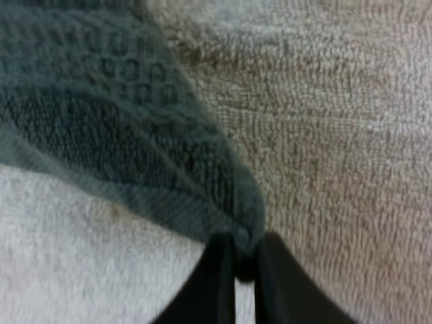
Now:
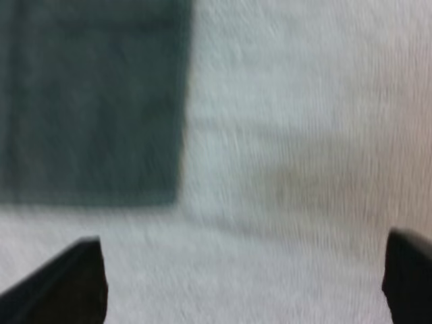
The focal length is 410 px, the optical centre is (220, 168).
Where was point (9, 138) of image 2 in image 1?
out of view
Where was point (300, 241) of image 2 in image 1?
[288, 73]
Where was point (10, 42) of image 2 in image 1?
out of view
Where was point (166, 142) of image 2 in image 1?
out of view
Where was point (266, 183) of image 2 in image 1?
out of view
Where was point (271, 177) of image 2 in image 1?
out of view
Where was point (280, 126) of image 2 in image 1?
out of view
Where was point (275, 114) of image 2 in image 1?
out of view
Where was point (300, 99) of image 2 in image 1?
out of view
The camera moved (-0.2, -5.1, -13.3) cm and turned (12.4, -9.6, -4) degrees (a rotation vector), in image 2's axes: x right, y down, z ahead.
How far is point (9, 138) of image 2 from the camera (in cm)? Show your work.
Match in image 1: out of view, so can't triangulate
Depth ≈ 31.6 cm
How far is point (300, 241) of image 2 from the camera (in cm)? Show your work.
Match in image 1: (288, 73)
Lens distortion: small
Corrected for the turn = (288, 73) rotated by (-12.4, 9.6, 4) degrees = (362, 169)
Shift in y = 169 - 241 = -72 px
Pixels from centre = 169 - 168 = 1 px
Depth = (focal length * move down - pixels from centre * move ahead) / shift = (410 * (-5.1) - 1 * (-13.3)) / (-72) = (-2091 - (-13.3)) / (-72) = -2077.7 / (-72) = 28.9 cm
